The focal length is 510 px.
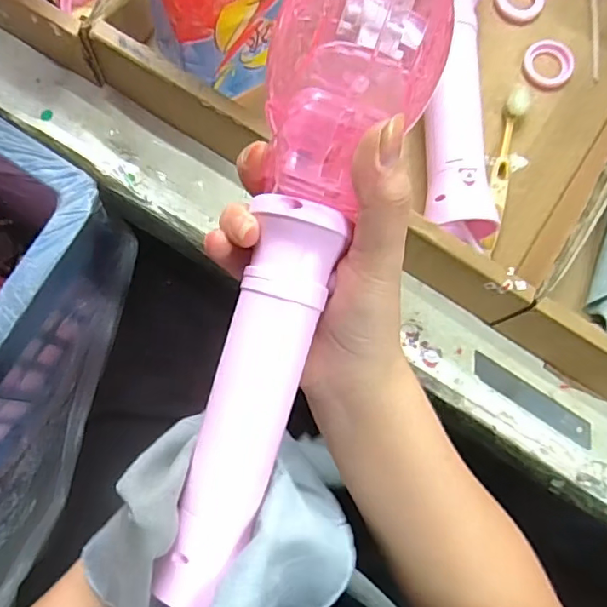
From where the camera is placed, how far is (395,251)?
0.221 metres

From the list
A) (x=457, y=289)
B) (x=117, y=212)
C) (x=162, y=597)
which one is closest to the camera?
(x=162, y=597)

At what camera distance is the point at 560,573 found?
0.821 meters

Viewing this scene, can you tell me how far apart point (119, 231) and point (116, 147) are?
0.259 ft

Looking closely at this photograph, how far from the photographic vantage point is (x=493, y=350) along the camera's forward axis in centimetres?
39.5

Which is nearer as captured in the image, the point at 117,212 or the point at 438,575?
the point at 438,575

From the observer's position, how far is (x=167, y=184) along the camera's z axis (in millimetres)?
396

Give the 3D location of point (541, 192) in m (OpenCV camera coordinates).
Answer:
(0.175, -0.079, 0.424)

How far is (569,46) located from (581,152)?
3.60 inches

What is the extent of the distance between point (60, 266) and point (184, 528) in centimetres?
22.5

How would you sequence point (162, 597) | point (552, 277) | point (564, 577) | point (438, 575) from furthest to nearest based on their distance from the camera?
point (564, 577) > point (552, 277) > point (438, 575) > point (162, 597)

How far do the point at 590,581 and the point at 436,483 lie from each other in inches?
29.10

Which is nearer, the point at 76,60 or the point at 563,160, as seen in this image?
the point at 76,60

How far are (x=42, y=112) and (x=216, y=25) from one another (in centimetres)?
16.1

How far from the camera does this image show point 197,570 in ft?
0.677

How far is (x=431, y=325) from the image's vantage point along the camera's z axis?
1.289 ft

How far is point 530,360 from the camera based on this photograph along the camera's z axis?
15.61 inches

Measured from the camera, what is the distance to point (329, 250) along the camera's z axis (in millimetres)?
224

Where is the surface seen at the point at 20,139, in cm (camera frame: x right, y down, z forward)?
(-20.5, -11.7, 36.7)

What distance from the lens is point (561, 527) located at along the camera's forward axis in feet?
2.711

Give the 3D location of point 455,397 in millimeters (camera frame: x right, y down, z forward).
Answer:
(108, 69, 381)

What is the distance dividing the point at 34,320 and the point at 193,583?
242 millimetres
